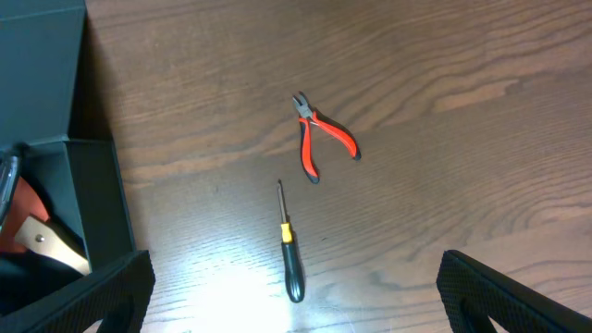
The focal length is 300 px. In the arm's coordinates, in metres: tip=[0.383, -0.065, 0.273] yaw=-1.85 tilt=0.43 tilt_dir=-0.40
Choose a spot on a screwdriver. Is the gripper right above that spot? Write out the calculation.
Screwdriver: pixel (292, 265)
Spot straight below the gripper: (282, 192)
Error right in the picture ≈ 0.013 m
Error up in the picture ≈ -0.089 m
Picture right, in the arm's axes = (cos(yaw), sin(yaw)) = (cos(-1.85), sin(-1.85)) = (-0.276, -0.961)
Picture up, in the arm's axes = (-sin(yaw), cos(yaw)) = (0.961, -0.276)
Move = error right · picture right + error up · picture up = 0.013 · (-0.276, -0.961) + (-0.089) · (0.961, -0.276) = (-0.089, 0.012) m
Target = tip + move = (0.383, -0.065) + (-0.089, 0.012) = (0.294, -0.053) m
Distance to move = √((-0.089)² + 0.012²) = 0.090 m
Lined up (within 0.02 m)? 0.090 ≥ 0.02, so no
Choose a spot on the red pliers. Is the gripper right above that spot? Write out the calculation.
Red pliers: pixel (311, 117)
Spot straight below the gripper: (282, 192)
Error right in the picture ≈ 0.035 m
Error up in the picture ≈ 0.093 m
Picture right, in the arm's axes = (cos(yaw), sin(yaw)) = (cos(-1.85), sin(-1.85)) = (-0.276, -0.961)
Picture up, in the arm's axes = (-sin(yaw), cos(yaw)) = (0.961, -0.276)
Move = error right · picture right + error up · picture up = 0.035 · (-0.276, -0.961) + 0.093 · (0.961, -0.276) = (0.080, -0.059) m
Target = tip + move = (0.383, -0.065) + (0.080, -0.059) = (0.463, -0.124) m
Distance to move = √(0.080² + (-0.059)²) = 0.099 m
Lined up (within 0.02 m)? 0.099 ≥ 0.02, so no
